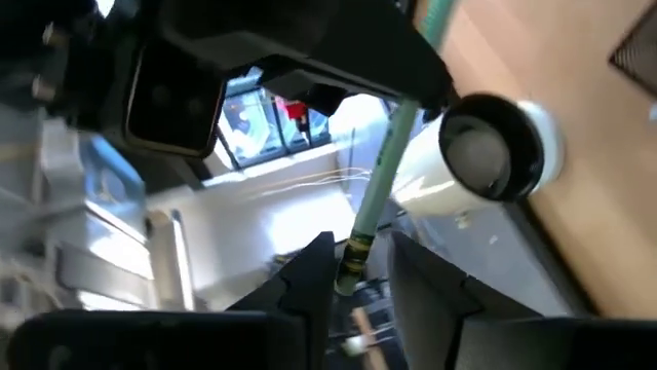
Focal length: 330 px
[INFO] depth to the spot at pixel (x=624, y=144) (meters): 0.29
[INFO] the spot at pixel (x=137, y=204) depth estimate (meters): 4.05
[INFO] shallower of the spot at pixel (x=55, y=225) and the spot at pixel (x=609, y=249): spot at pixel (x=609, y=249)
[INFO] sensor-to-spot at pixel (x=125, y=131) distance (meters): 0.13
[INFO] distance from the spot at pixel (x=137, y=204) to the spot at pixel (x=269, y=178) (meters): 1.68
[INFO] the spot at pixel (x=269, y=178) distance from lens (meters): 4.73
[INFO] real distance the spot at pixel (x=624, y=144) to the spot at pixel (x=55, y=225) (meters): 3.88
